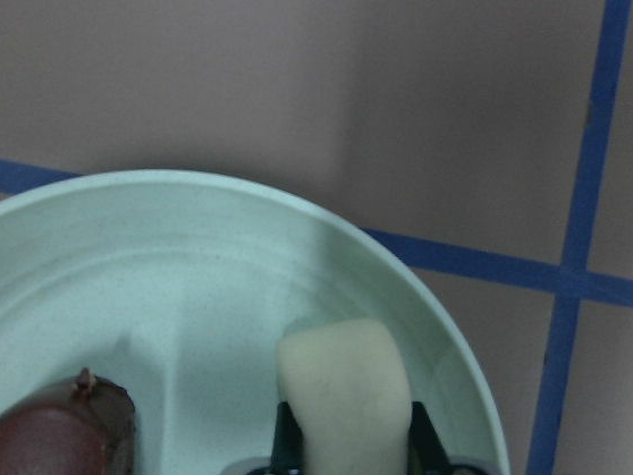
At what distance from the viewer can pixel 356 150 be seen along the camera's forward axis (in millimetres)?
175

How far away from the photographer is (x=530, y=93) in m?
0.183

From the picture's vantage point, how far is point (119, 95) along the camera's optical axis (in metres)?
0.164

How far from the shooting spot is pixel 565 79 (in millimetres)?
185

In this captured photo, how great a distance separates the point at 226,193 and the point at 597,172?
132mm

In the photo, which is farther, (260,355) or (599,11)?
(599,11)

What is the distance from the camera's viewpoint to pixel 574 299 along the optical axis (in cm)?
18.6

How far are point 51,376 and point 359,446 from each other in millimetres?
94

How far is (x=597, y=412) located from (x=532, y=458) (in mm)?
29

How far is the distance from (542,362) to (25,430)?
160 millimetres

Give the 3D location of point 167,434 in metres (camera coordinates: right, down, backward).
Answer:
(-0.047, 0.062, -0.162)

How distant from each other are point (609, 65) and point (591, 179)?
41 millimetres

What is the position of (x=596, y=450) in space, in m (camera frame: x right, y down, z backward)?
(0.100, 0.076, -0.186)

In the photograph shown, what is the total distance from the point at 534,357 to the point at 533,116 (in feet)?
0.276

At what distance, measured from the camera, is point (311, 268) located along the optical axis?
0.161 m

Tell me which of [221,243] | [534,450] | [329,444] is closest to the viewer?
[329,444]

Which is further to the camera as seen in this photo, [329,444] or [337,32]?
[337,32]

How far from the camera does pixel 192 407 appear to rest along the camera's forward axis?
163 mm

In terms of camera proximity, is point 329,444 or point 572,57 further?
point 572,57

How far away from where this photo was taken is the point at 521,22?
0.183m

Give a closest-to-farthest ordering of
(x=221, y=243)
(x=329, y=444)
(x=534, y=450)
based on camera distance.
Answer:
(x=329, y=444), (x=221, y=243), (x=534, y=450)

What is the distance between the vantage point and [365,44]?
17.5 cm

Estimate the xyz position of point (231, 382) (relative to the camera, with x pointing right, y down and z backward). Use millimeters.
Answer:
(-27, 46, -165)
